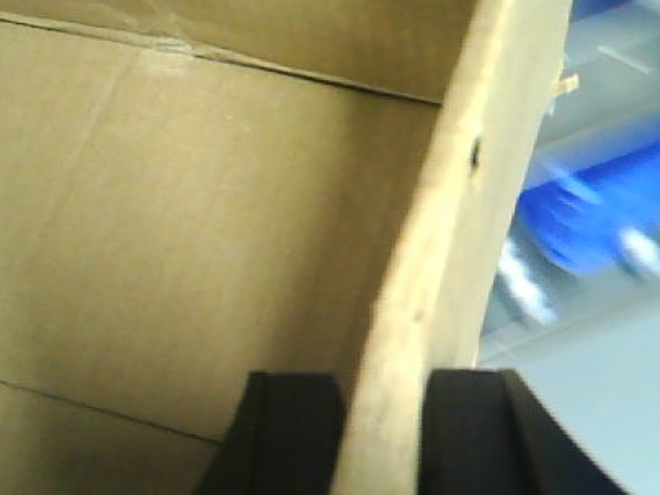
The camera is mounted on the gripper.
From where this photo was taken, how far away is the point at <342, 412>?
9.6cm

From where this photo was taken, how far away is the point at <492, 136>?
12.6cm

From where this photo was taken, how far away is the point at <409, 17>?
28.6cm

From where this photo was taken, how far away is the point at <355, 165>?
32.1cm

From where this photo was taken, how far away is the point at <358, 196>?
31.5cm

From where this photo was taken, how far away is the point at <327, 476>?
8.5cm

